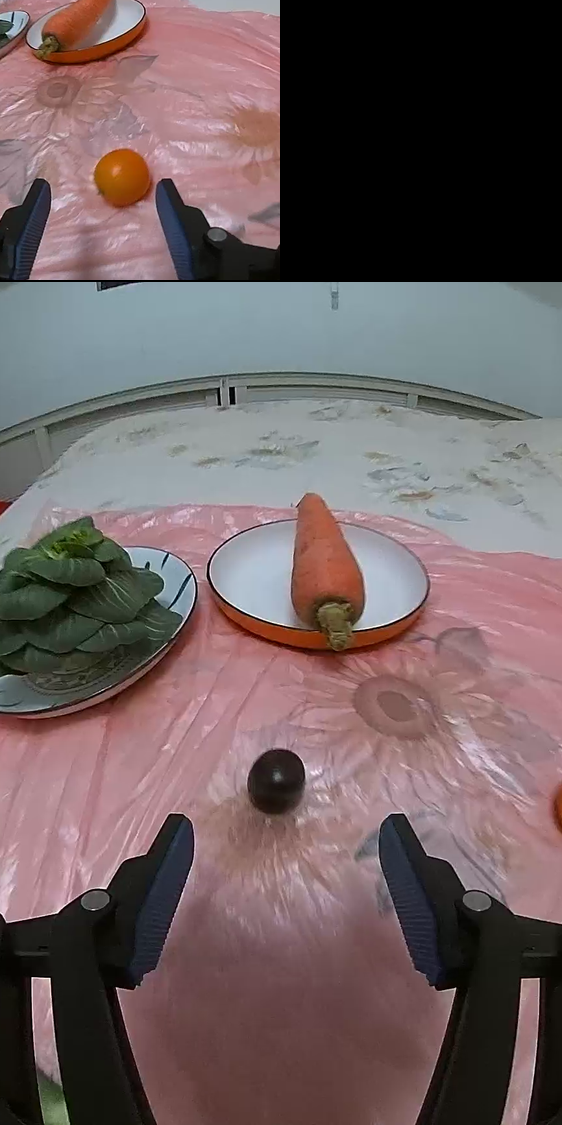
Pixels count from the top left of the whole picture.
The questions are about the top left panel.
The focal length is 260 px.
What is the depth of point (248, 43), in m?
0.254
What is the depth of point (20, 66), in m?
0.324
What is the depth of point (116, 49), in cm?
30.1
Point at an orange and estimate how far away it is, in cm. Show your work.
Position in the image: (121, 176)
Opposite edges: (110, 152), (135, 203)
Apparent size = √((135 - 110)² + (203 - 152)²) = 57 px
Physical size ≈ 3.8 cm
Depth = focal length · physical size / apparent size = 260 · 3.8 / 57 = 17.3 cm
